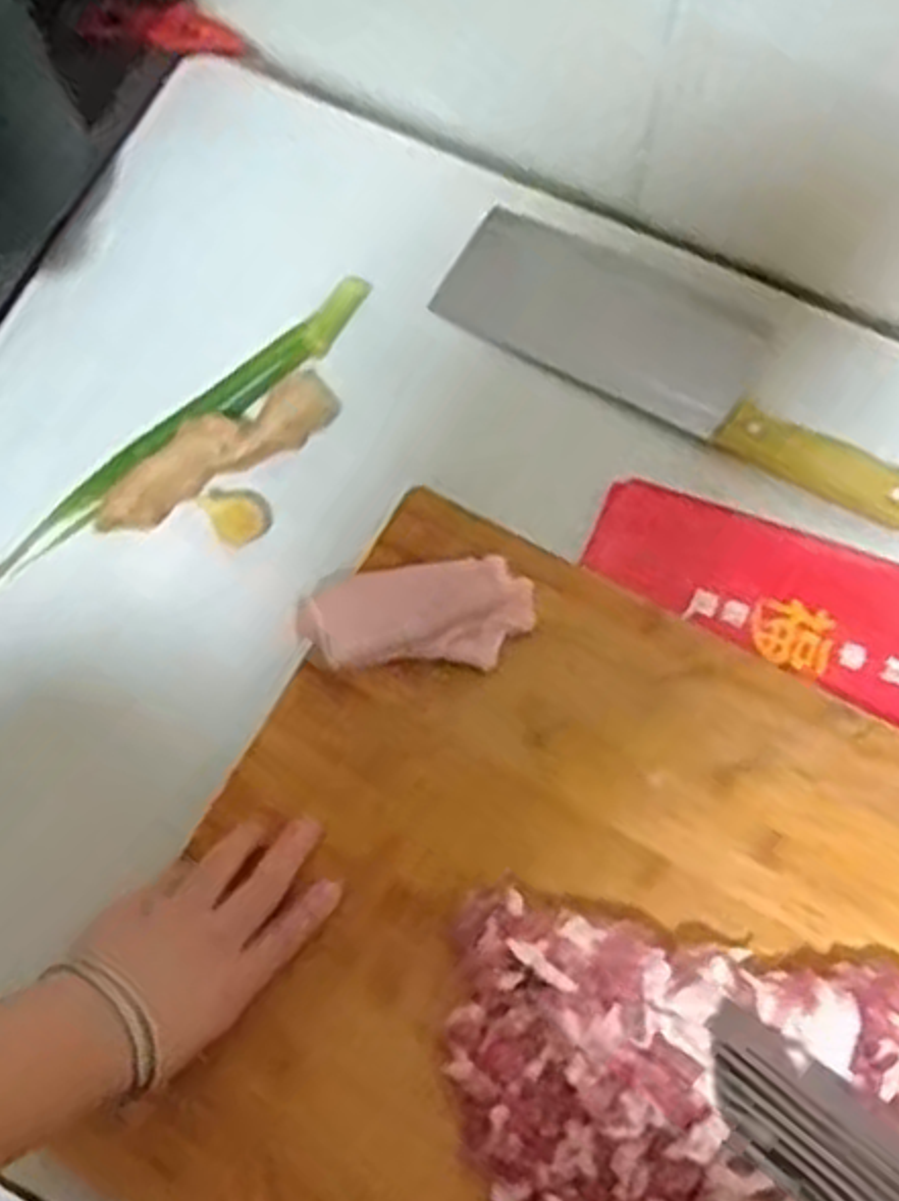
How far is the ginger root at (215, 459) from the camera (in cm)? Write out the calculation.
Opposite edges: (91, 526), (335, 392)
True size ≈ 14.9 cm
Apparent size = sqrt((335 - 91)^2 + (526 - 392)^2) = 278 px
Focal length ≈ 1350 px
Depth = focal length * true size / apparent size = 1350 * 14.9 / 278 = 72.4 cm
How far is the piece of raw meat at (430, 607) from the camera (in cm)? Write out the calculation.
Opposite edges: (296, 615), (536, 613)
True size ≈ 11.7 cm
Apparent size = sqrt((536 - 296)^2 + (615 - 613)^2) = 240 px
Depth = focal length * true size / apparent size = 1350 * 11.7 / 240 = 65.8 cm
